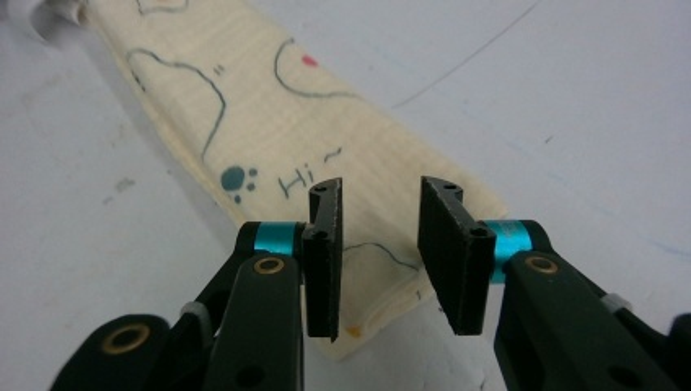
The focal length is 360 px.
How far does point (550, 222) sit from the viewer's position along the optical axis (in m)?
0.130

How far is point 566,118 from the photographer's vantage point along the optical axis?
14.9cm

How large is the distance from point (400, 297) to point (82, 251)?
13.2 centimetres

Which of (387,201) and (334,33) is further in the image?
(334,33)

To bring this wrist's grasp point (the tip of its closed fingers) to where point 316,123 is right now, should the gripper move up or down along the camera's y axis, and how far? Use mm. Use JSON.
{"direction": "up", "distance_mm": 34}

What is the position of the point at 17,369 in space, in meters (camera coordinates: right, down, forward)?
(-0.117, 0.062, 0.127)

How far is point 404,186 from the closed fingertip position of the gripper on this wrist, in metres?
0.016

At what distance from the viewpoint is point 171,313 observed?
0.424 ft

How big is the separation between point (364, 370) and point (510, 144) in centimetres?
10.5

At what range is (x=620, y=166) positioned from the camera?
13.6 cm

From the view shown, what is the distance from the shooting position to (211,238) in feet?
0.465

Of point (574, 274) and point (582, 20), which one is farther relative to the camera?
point (582, 20)

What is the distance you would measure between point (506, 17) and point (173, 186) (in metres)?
0.183

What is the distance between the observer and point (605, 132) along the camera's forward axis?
5.67 inches

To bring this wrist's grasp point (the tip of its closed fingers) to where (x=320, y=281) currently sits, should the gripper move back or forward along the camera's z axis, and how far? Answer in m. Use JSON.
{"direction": "back", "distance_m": 0.040}

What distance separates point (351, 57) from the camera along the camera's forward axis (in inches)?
7.08

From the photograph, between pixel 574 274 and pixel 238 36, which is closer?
pixel 574 274

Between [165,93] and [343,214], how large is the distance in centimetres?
10.2

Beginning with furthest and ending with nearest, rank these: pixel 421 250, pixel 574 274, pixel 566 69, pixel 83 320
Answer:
pixel 566 69 > pixel 83 320 > pixel 421 250 > pixel 574 274

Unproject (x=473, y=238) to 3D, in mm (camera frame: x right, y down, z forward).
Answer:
(25, 9, 69)

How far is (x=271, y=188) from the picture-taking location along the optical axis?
124 mm

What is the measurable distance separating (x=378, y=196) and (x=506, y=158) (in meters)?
0.069

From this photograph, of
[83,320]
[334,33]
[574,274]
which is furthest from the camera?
[334,33]

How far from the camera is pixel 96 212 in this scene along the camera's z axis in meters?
0.154

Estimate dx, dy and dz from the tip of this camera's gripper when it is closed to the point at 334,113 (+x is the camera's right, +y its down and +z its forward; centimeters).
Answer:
(-1.3, -3.8, 2.4)

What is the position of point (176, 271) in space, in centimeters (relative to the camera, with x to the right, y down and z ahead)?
(-6.5, 3.0, 13.7)

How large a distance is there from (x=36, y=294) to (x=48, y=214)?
3.7 cm
